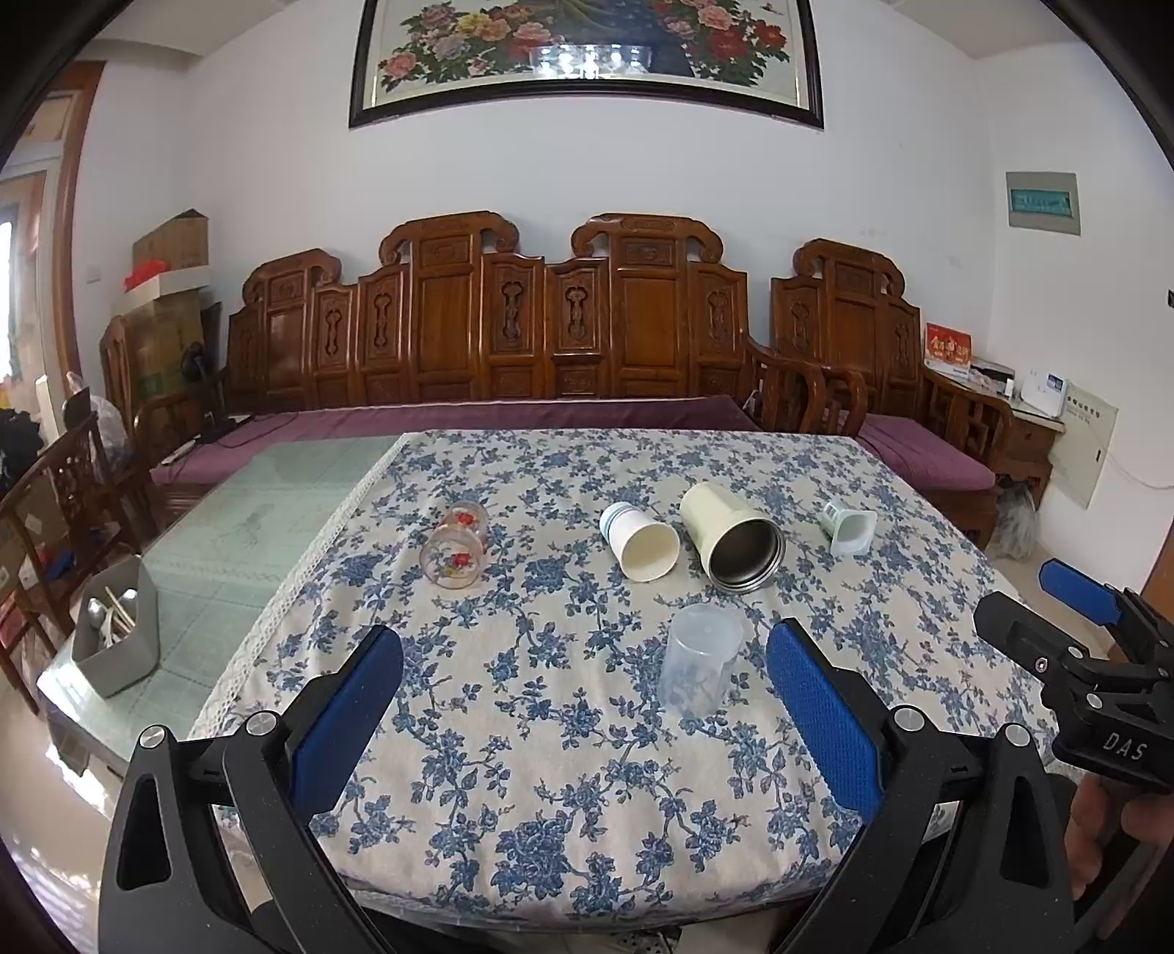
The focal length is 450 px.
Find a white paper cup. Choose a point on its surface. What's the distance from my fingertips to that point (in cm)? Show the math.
Where the fingertips would meet: pixel (585, 616), depth ≈ 13.1 cm
White paper cup: pixel (639, 541), depth ≈ 46.9 cm
Ahead = object depth − fingertip depth = 46.9 − 13.1 = 33.8 cm
Right of the fingertips ≈ 5.6 cm
Down from the fingertips ≈ 1.0 cm
Distance = √(ahead² + right² + down²) = √(33.8² + 5.6² + 1.0²) = 34.3 cm
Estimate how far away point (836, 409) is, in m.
1.056
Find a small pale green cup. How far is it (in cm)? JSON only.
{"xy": [850, 527], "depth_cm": 51.3}
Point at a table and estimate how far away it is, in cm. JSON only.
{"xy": [514, 808], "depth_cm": 25.9}
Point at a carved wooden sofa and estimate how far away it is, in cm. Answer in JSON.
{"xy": [588, 353], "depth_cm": 146.6}
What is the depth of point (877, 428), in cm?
124.7
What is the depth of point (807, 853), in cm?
21.0
